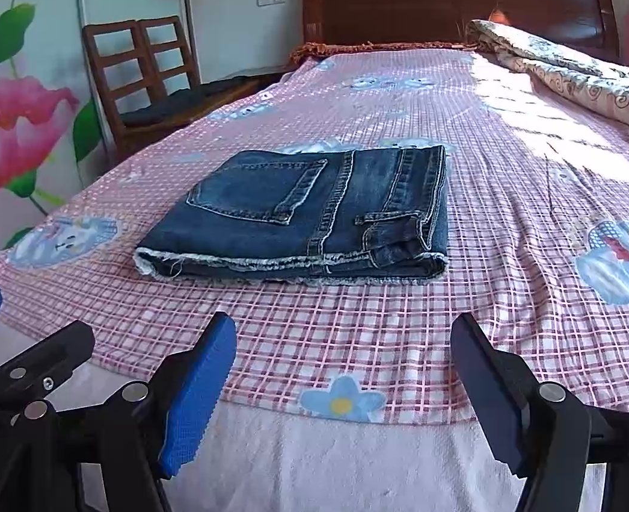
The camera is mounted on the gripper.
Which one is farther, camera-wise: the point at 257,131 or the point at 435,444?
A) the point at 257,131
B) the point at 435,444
A)
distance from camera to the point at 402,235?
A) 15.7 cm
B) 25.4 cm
B)
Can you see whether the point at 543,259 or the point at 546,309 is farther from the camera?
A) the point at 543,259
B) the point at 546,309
A)
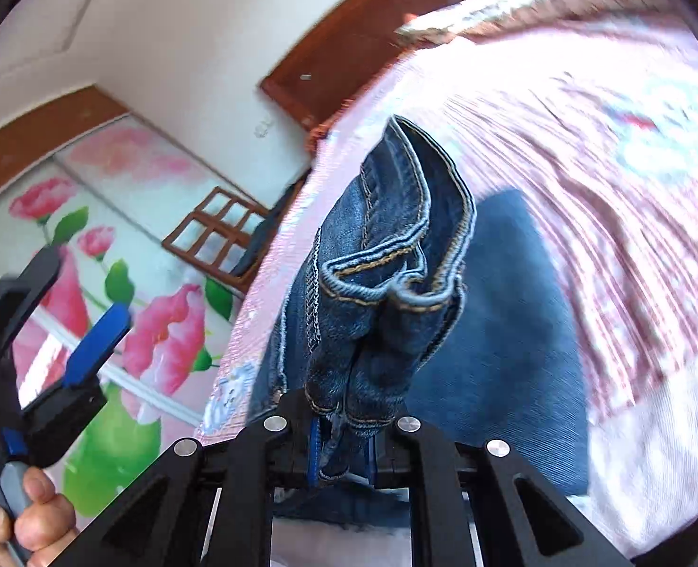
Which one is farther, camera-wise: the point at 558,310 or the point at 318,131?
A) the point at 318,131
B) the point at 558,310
A)
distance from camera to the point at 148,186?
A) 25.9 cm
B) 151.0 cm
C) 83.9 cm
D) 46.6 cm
B)
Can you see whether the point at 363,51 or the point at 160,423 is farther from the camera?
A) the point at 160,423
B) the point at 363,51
B)
